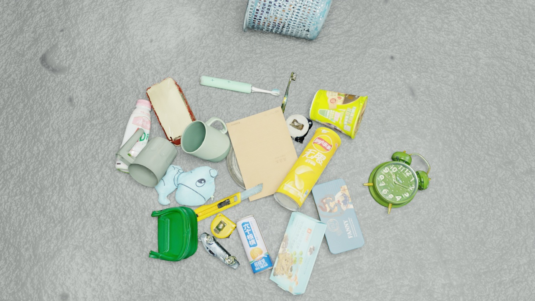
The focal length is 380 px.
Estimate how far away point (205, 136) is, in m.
0.92
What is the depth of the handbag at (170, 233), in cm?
94.4
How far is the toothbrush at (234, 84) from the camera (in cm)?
104.3
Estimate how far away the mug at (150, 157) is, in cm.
96.1
